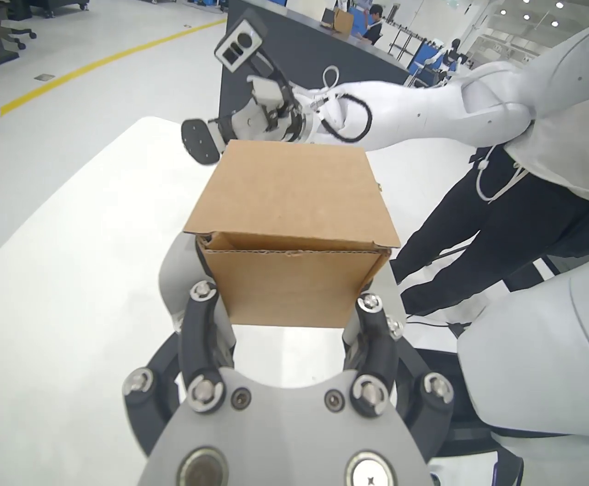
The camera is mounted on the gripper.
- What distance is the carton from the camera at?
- Looks like 102 mm.
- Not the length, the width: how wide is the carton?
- Best guess: 86 mm.
